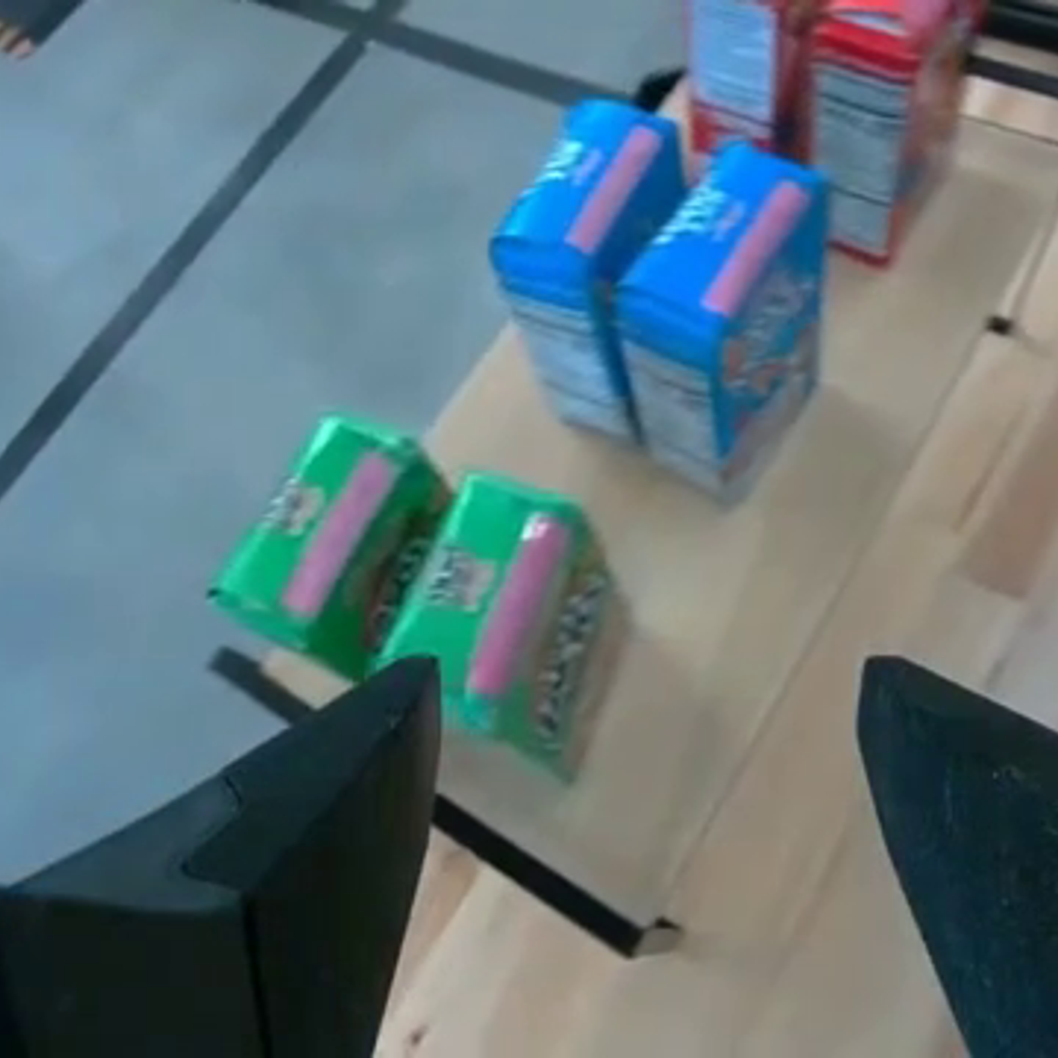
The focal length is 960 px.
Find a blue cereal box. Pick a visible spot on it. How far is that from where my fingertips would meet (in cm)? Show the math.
Where the fingertips would meet: pixel (664, 703), depth ≈ 11.0 cm
Blue cereal box: pixel (724, 289), depth ≈ 29.8 cm
Ahead = object depth - fingertip depth = 29.8 - 11.0 = 18.8 cm
Right of the fingertips ≈ 3.6 cm
Down from the fingertips ≈ -9.7 cm
Distance = √(ahead² + right² + down²) = √(18.8² + 3.6² + (-9.7)²) = 21.5 cm
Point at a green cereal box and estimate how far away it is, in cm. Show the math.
Position in the image: (318, 574)
Edges: (281, 645), (391, 431)
Size in pixels = √((391 - 281)² + (645 - 431)²) = 241 px
Real size ≈ 7.4 cm
Depth = focal length · real size / size in pixels = 960 · 7.4 / 241 = 29.5 cm
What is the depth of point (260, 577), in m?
0.287
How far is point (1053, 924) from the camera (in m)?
0.071
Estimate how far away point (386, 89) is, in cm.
200.0
